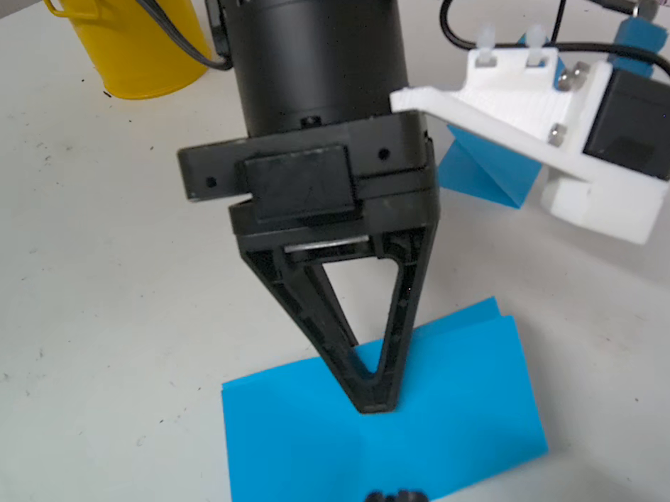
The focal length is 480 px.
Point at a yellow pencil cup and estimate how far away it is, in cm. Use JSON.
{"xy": [143, 66], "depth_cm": 37.0}
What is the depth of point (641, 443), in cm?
18.8
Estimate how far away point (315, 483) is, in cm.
18.0
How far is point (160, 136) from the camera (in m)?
0.350
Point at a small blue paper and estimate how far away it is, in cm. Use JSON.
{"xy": [313, 453], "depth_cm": 18.3}
